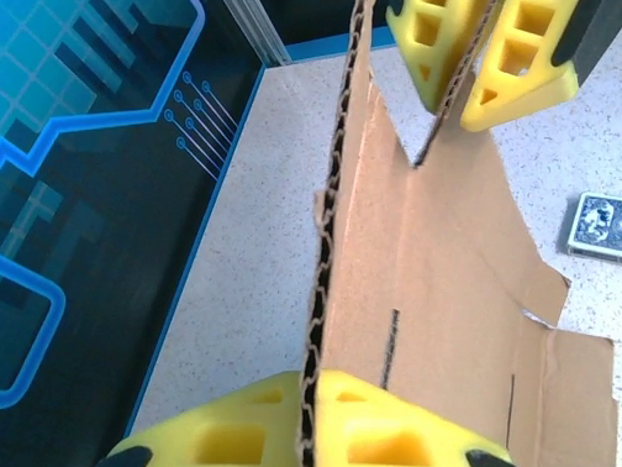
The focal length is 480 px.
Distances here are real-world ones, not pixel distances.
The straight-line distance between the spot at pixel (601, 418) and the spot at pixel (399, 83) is 0.487 m.
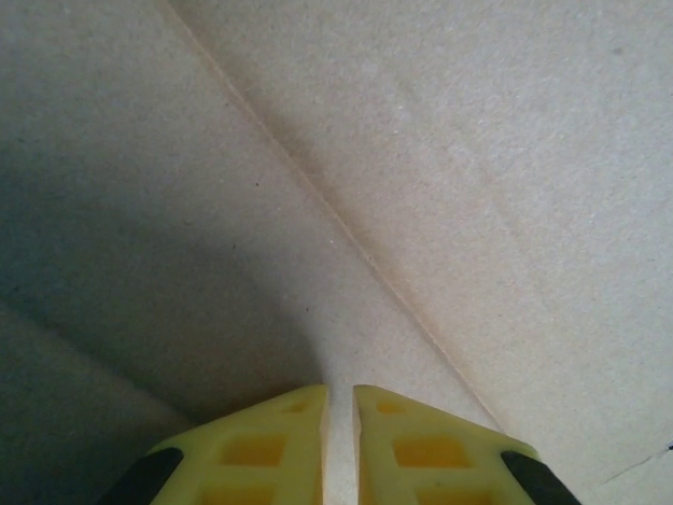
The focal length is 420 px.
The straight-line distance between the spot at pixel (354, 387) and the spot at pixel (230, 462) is 0.029 m.
